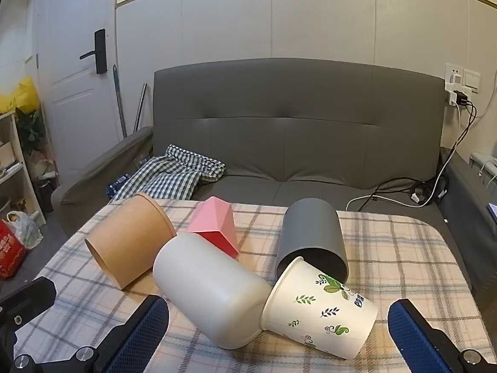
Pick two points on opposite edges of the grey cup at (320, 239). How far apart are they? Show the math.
Physical size ≈ 6.4 cm
Edges: (280, 236), (343, 241)
Size in pixels = √((343 − 280)² + (241 − 236)²) = 63 px
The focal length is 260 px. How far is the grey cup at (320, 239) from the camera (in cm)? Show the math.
Distance = focal length × physical size ÷ size in pixels = 260 × 6.4 ÷ 63 = 26.4 cm
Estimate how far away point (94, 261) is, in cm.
29.7
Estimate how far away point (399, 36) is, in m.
0.729
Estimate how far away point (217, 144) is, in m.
0.969
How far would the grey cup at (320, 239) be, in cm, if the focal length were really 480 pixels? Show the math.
Distance = focal length × physical size ÷ size in pixels = 480 × 6.4 ÷ 63 = 48.8 cm
